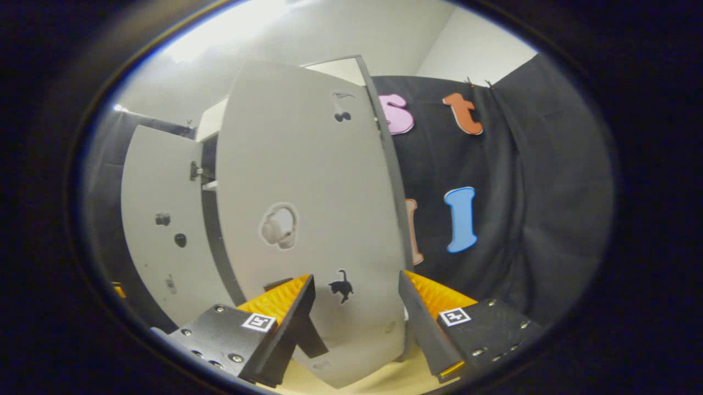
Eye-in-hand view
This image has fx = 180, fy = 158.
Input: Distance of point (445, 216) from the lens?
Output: 646 millimeters
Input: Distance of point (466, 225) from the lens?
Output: 643 millimeters
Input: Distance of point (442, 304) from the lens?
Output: 81 millimeters
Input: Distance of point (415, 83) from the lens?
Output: 622 millimeters
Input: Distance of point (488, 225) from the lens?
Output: 630 millimeters
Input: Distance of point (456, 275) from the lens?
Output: 658 millimeters
